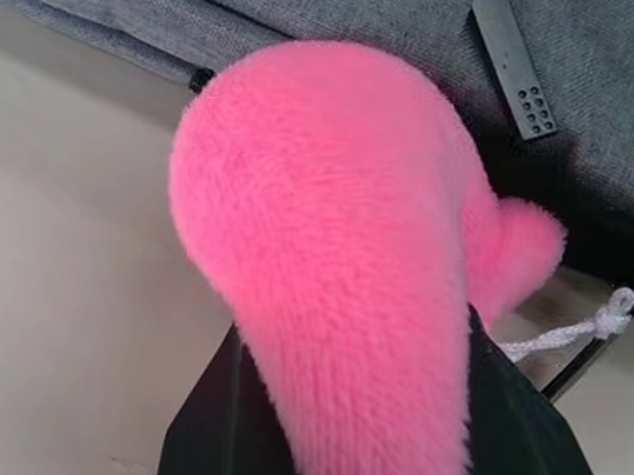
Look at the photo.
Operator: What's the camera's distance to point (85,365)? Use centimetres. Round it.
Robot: Point (85,365) sits about 13 centimetres away.
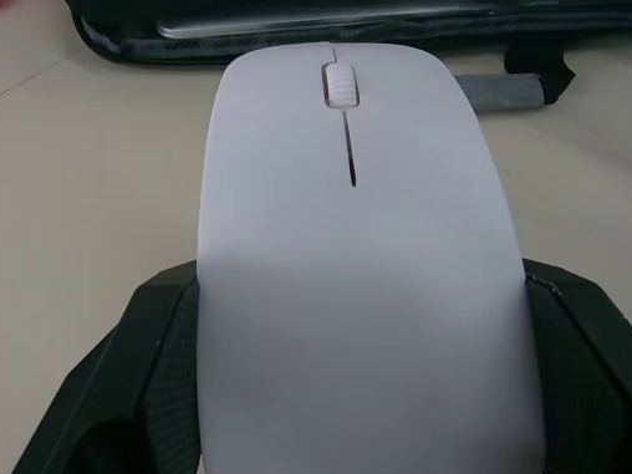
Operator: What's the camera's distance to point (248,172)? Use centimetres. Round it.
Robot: Point (248,172) sits about 9 centimetres away.
